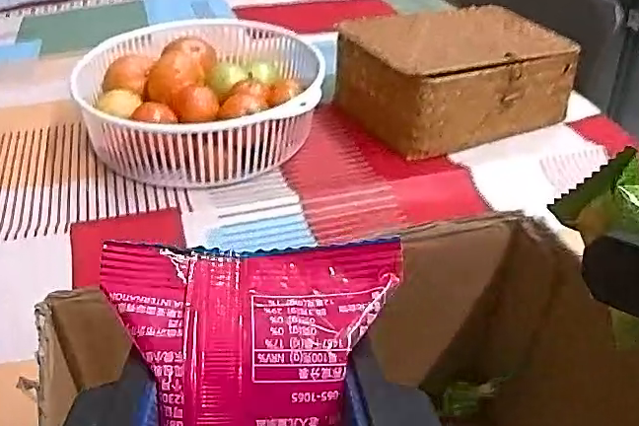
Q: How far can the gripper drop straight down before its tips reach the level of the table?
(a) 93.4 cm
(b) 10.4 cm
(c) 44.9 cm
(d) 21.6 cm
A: (d) 21.6 cm
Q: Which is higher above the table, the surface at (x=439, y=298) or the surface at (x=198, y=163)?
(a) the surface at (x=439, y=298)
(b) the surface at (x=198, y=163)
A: (a) the surface at (x=439, y=298)
